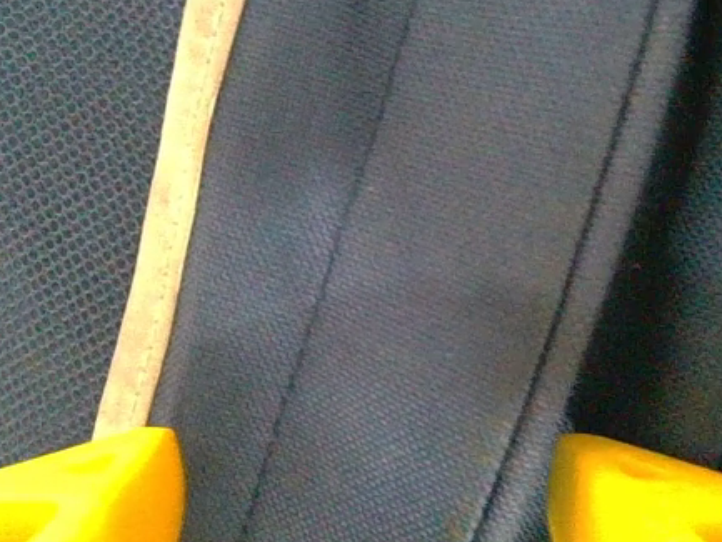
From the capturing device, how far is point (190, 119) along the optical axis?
10.2 cm

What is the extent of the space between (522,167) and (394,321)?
2.8 centimetres

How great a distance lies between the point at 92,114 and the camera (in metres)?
0.11

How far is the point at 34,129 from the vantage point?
11.1cm

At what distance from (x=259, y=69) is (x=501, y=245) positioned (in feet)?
0.15

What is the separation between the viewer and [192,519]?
0.352 ft

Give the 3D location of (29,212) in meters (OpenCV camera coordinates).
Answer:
(-0.057, -0.010, 0.112)

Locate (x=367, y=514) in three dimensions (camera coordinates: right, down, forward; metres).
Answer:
(0.001, 0.035, 0.095)

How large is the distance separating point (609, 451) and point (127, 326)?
0.253ft

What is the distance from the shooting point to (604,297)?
0.08 m

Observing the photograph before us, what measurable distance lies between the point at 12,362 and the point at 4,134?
0.04 metres

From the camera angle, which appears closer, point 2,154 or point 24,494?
point 24,494

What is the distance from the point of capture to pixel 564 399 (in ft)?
0.28

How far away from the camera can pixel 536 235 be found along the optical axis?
86mm

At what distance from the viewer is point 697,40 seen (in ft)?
0.27

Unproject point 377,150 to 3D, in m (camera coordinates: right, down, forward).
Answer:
(0.002, -0.018, 0.096)

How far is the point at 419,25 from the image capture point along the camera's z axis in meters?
0.09

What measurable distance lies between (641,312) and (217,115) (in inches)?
2.68

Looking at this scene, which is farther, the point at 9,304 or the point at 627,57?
the point at 9,304

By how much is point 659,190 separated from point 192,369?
7.4 cm

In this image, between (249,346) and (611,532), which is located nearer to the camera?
(611,532)
